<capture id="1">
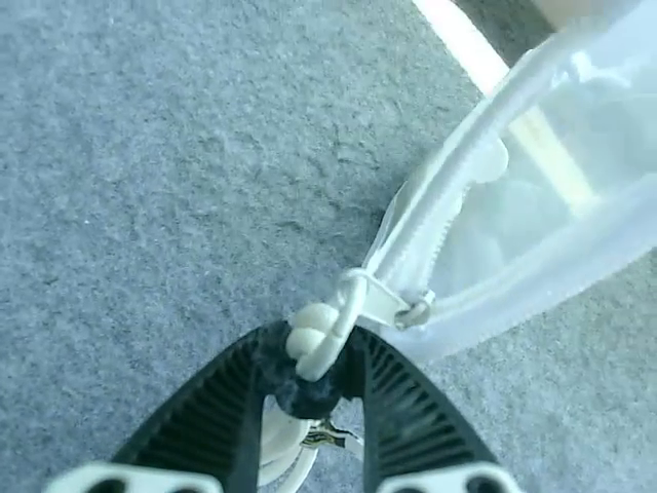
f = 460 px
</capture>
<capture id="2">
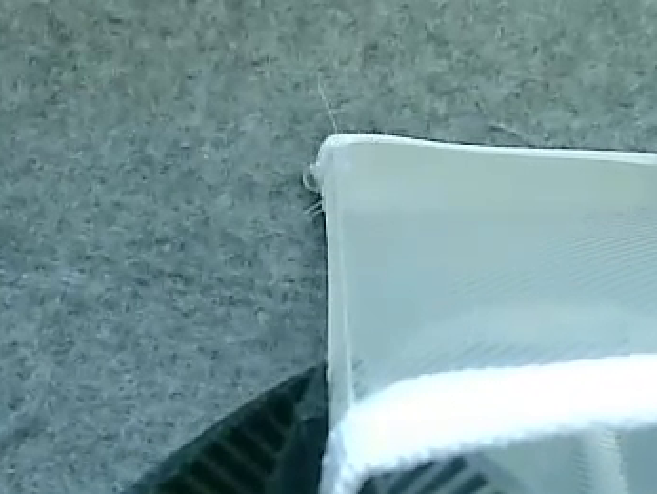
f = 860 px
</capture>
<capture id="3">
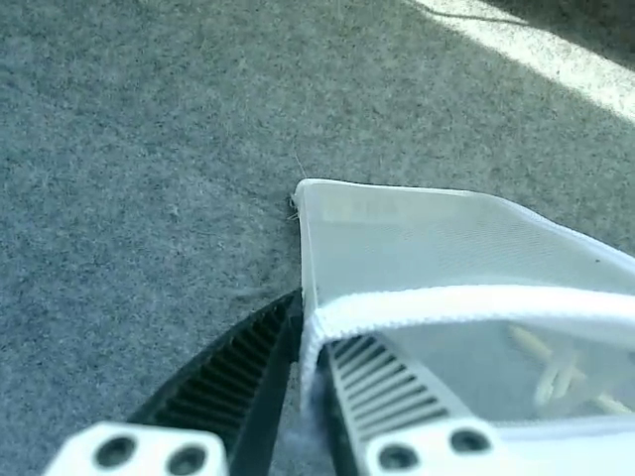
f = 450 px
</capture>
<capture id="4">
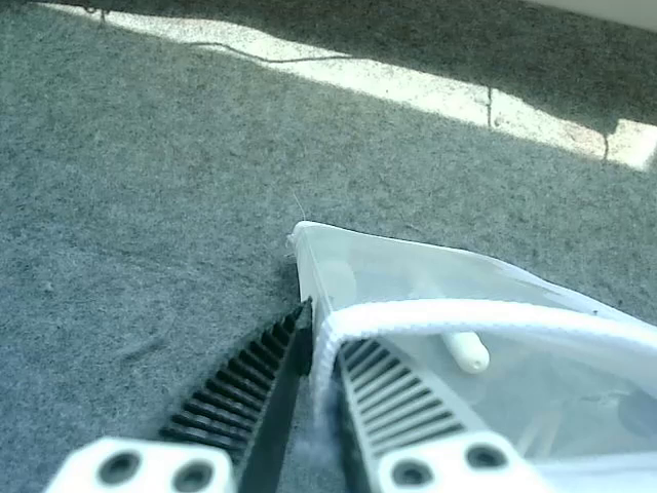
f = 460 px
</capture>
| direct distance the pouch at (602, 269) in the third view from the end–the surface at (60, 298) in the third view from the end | 0.18 meters |
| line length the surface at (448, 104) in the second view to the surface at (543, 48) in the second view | 0.04 meters |
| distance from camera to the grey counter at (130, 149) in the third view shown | 0.31 meters |
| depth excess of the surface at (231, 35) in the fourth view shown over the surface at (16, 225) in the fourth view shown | 0.06 meters |
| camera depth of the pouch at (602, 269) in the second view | 0.27 meters |
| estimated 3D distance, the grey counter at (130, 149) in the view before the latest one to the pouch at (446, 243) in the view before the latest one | 0.22 meters |
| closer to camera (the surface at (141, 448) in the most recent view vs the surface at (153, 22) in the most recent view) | The surface at (141, 448) in the most recent view |
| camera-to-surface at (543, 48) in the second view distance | 0.30 meters |
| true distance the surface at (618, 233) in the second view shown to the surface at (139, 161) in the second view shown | 0.16 meters |
